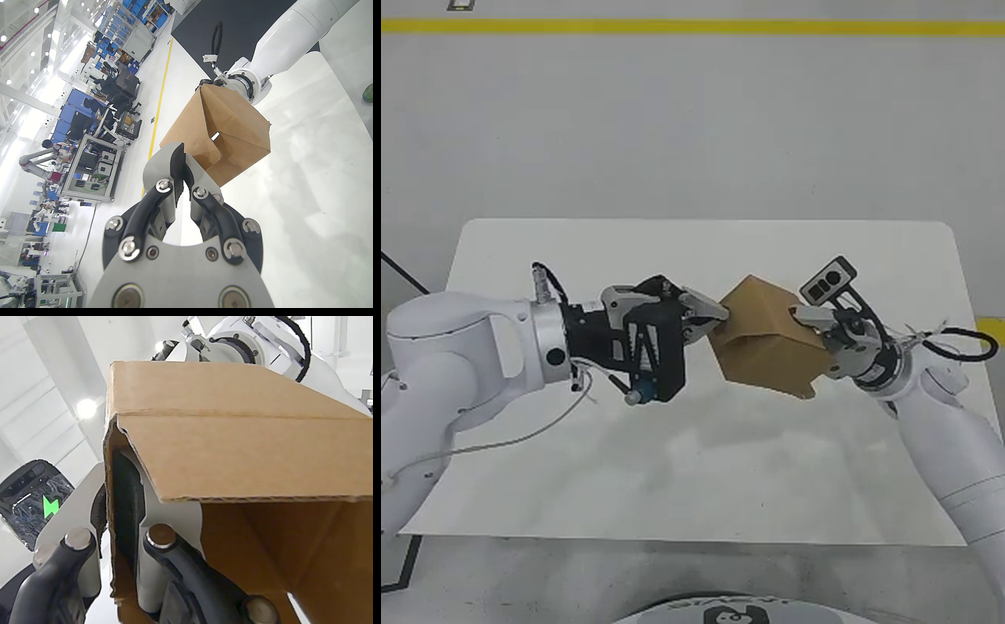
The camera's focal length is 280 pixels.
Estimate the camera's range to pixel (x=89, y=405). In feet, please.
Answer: approx. 13.9 ft
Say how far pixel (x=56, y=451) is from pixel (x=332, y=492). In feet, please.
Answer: approx. 13.4 ft
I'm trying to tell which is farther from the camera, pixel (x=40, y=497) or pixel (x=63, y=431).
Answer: pixel (x=63, y=431)
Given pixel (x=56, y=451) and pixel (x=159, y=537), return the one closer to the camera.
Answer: pixel (x=159, y=537)
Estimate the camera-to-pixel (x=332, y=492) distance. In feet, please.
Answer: approx. 0.3 ft
